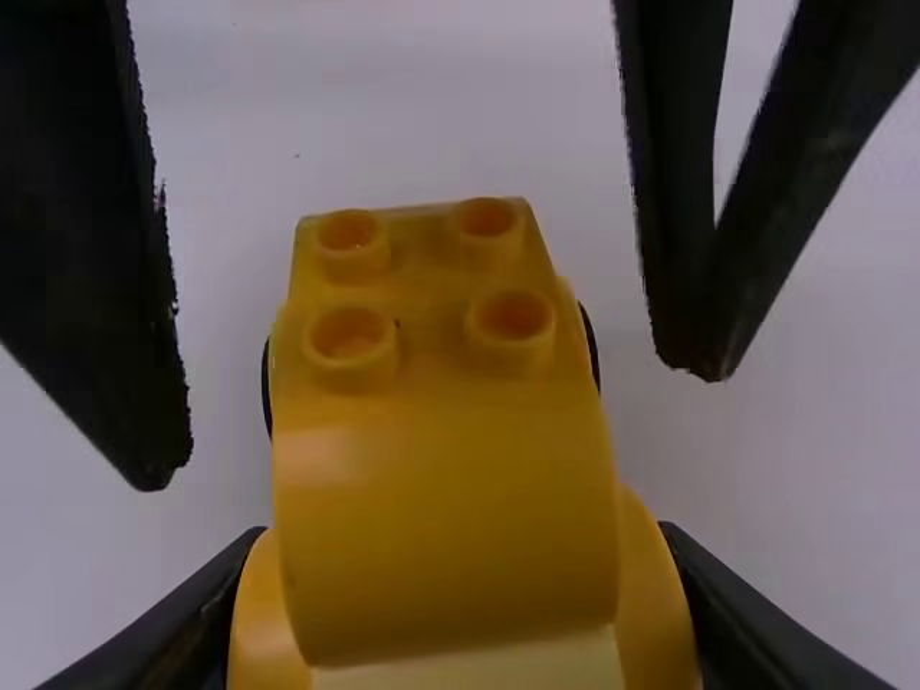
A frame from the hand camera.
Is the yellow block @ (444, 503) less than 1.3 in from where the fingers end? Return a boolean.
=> false
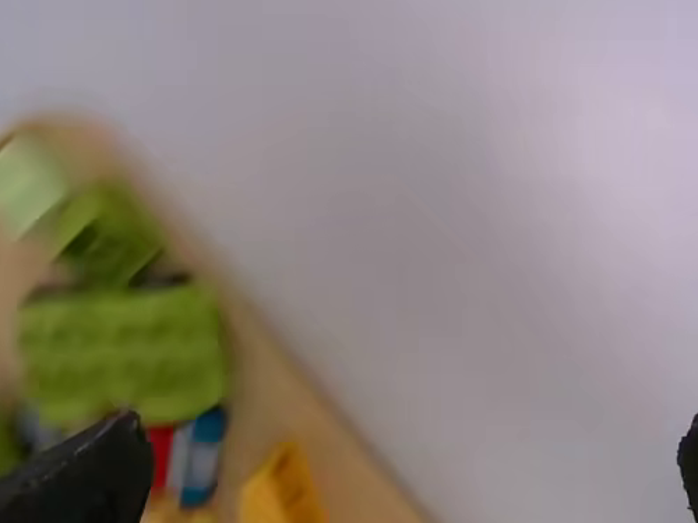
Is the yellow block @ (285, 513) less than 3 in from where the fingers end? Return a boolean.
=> false
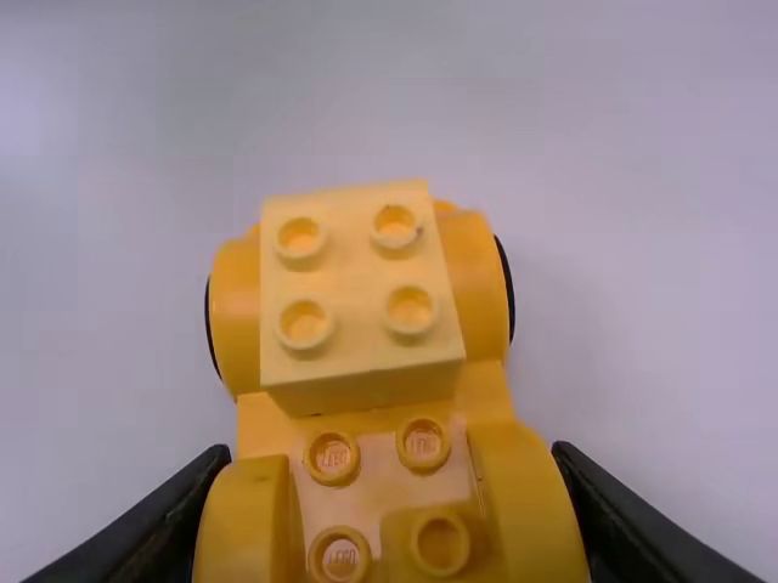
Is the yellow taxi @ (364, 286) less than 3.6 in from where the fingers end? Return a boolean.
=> true
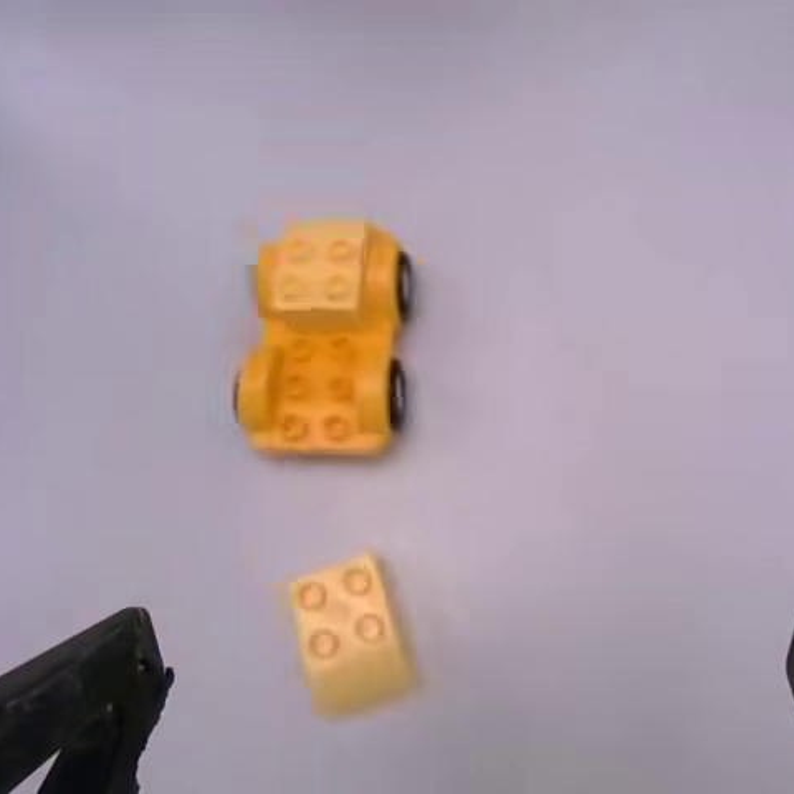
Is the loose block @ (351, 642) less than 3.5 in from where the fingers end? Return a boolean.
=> false
